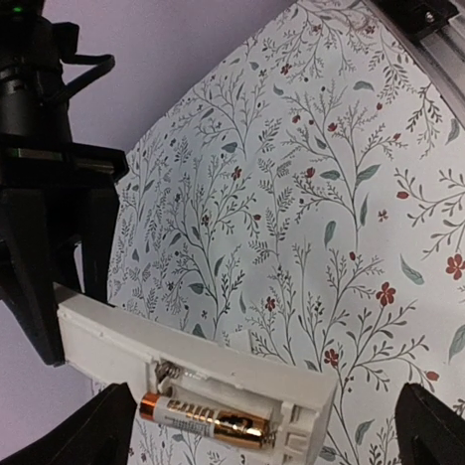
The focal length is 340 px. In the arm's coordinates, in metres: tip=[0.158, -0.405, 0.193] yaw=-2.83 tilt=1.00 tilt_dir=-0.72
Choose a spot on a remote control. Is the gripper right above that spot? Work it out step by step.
Remote control: at (117, 344)
Where the gripper would land: (269, 408)
Offset right in the image ~ -0.052 m
Offset up in the image ~ 0.018 m
Image right, in the arm's axes = (cos(yaw), sin(yaw)) = (cos(-2.83), sin(-2.83)) = (-0.952, -0.307)
Image up, in the arm's axes = (-sin(yaw), cos(yaw)) = (0.307, -0.952)
Move = offset right * image right + offset up * image up = -0.052 * (-0.952, -0.307) + 0.018 * (0.307, -0.952) = (0.055, -0.001) m
Target = tip + move = (0.158, -0.405) + (0.055, -0.001) = (0.213, -0.406) m
Length of the move = sqrt(0.055**2 + (-0.001)**2) = 0.055 m
Lined up (within 0.02 m)? 0.055 >= 0.02, so no
